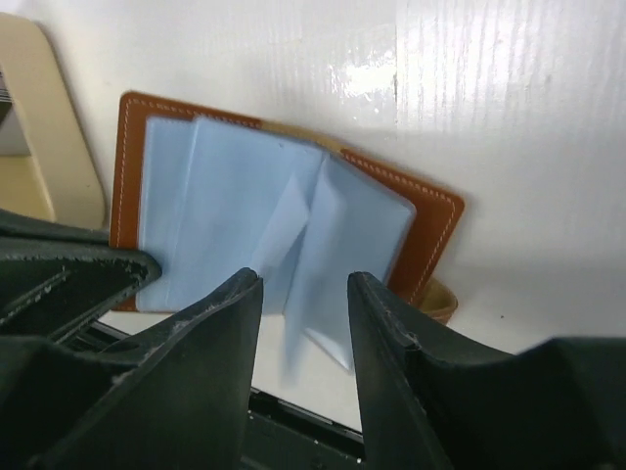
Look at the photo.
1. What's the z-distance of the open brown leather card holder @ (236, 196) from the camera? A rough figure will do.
7 in
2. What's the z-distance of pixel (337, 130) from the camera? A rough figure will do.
7 in
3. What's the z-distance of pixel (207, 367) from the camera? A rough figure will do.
3 in
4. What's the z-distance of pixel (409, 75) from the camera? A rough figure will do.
7 in
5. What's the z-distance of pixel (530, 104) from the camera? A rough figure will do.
6 in
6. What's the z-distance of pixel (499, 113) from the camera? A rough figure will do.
6 in
